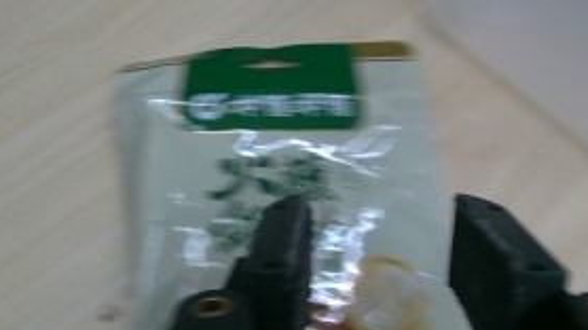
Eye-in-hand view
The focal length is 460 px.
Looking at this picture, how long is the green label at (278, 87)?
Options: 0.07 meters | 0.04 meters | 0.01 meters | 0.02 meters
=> 0.07 meters
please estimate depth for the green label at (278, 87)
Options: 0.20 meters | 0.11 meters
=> 0.20 meters
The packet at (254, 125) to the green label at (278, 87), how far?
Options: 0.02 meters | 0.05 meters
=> 0.02 meters
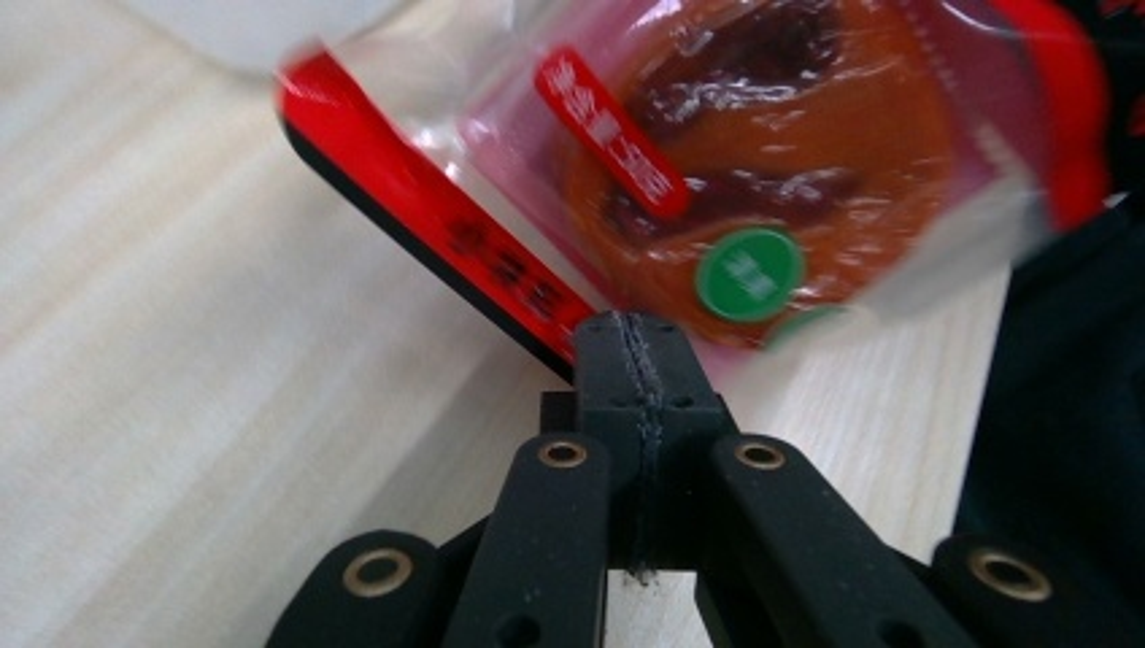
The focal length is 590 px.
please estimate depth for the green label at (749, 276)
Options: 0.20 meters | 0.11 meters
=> 0.11 meters
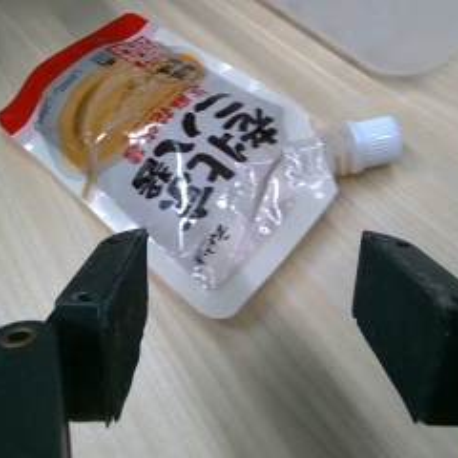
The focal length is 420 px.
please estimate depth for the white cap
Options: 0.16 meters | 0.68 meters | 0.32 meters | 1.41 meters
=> 0.16 meters
